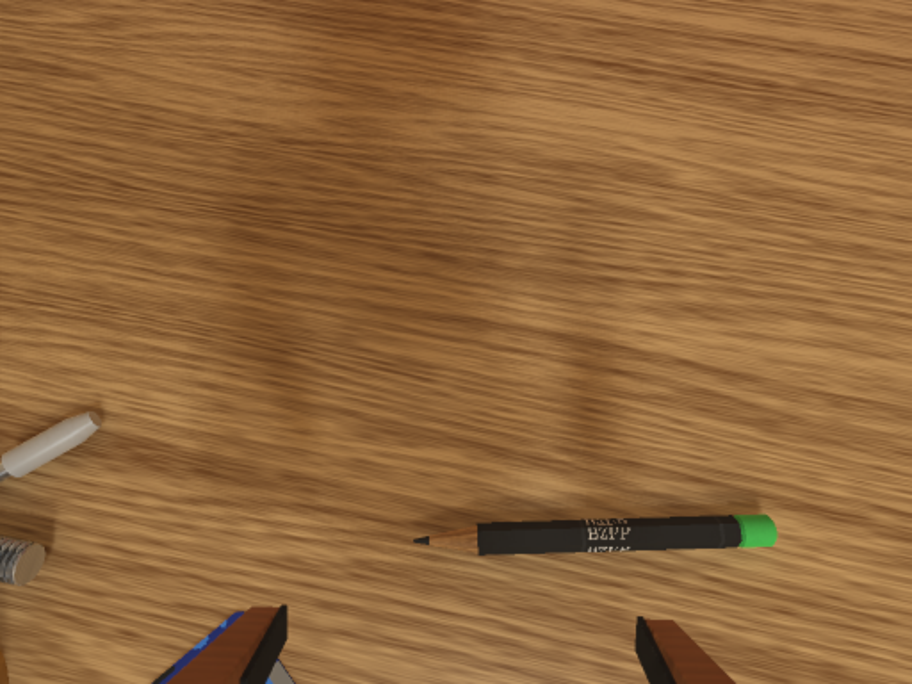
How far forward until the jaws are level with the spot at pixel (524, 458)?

5.6 centimeters

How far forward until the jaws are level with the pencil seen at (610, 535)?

3.9 centimeters

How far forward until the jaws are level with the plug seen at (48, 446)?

4.8 centimeters

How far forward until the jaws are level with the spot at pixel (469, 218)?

8.8 centimeters

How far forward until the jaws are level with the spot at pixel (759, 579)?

4.2 centimeters

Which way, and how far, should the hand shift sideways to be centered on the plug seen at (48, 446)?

Left: 12.6 centimeters

